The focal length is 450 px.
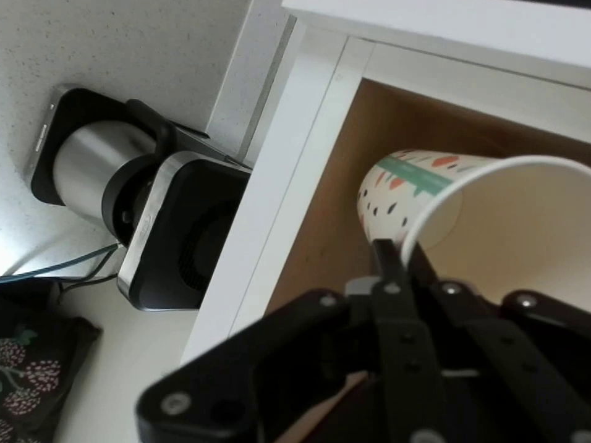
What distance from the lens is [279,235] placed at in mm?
262

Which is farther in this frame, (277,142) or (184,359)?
(184,359)

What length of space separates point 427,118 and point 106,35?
1.814ft

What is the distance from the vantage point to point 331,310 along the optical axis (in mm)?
116

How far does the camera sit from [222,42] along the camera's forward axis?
796 mm

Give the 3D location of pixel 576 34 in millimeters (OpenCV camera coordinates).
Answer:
(101, -67, 160)

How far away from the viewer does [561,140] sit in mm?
187

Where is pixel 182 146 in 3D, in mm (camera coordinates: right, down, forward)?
(-147, -98, 600)

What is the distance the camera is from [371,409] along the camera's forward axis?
0.279ft

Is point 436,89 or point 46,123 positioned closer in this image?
point 436,89

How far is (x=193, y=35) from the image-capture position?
29.69 inches

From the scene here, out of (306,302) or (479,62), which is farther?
(479,62)

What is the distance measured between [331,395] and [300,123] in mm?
173

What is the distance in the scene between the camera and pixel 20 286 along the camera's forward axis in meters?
1.09

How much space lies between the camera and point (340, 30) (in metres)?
0.24

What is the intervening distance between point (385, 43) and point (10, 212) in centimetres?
64.0

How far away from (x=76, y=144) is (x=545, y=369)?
664 mm

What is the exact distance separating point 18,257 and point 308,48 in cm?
63.4

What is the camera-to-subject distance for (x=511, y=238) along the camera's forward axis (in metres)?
0.22

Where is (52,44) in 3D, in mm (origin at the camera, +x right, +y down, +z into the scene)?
(-325, -237, 621)

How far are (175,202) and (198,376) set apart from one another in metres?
0.37

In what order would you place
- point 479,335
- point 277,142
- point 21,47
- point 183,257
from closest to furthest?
point 479,335, point 277,142, point 183,257, point 21,47

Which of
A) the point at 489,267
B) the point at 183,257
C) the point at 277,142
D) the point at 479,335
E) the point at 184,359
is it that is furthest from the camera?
the point at 183,257
